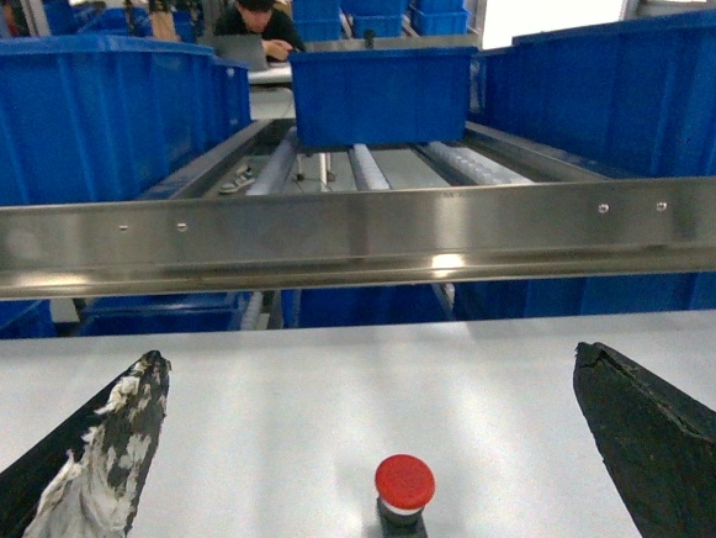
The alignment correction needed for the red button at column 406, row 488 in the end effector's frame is 3.9 cm to the right and 21.8 cm down.
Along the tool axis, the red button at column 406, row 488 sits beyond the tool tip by 12.0 cm.
